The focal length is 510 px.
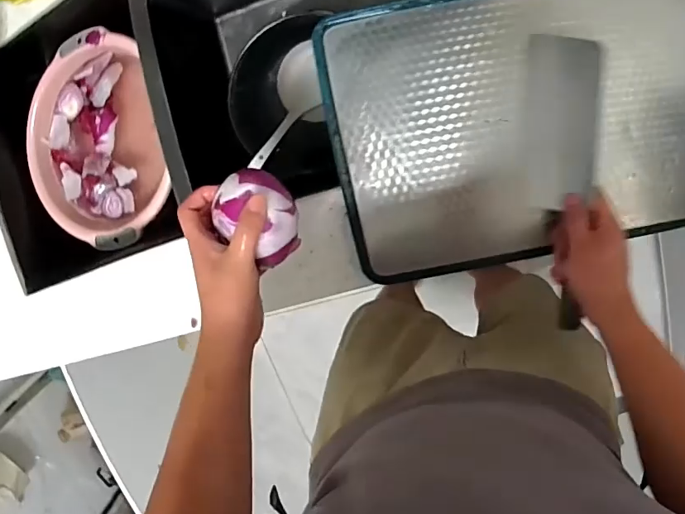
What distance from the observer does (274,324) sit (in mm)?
1487

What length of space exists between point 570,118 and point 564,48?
7.0 cm

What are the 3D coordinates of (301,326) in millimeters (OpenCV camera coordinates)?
(-123, 198, 1471)

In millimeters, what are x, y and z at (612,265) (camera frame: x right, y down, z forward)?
(248, 8, 422)

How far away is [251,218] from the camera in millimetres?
407

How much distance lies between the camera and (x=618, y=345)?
39.0 cm

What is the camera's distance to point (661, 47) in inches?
16.71

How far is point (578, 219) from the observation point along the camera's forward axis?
0.438 meters

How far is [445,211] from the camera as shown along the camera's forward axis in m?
0.515

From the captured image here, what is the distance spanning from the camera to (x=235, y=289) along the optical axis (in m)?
0.408

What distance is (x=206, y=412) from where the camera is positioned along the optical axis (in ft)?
1.258

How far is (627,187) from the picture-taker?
1.535 ft

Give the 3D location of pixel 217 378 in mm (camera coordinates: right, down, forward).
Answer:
(-104, 96, 396)
